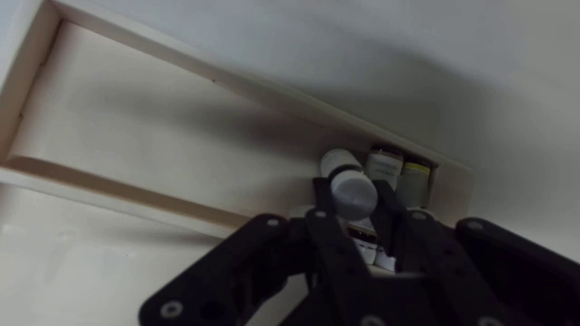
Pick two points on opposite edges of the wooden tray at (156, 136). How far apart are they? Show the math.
True size ≈ 9.0 cm
Opposite edges: (210, 234), (250, 76)
Size in pixels = √((250 - 210)² + (234 - 76)²) = 163 px
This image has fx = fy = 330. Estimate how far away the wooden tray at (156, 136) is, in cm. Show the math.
Depth = focal length · true size / size in pixels = 330 · 9.0 / 163 = 18.2 cm
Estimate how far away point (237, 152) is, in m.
0.205
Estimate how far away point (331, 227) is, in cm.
11.7
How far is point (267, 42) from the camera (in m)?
0.213
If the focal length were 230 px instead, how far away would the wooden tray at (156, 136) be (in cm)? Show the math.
Depth = focal length · true size / size in pixels = 230 · 9.0 / 163 = 12.7 cm
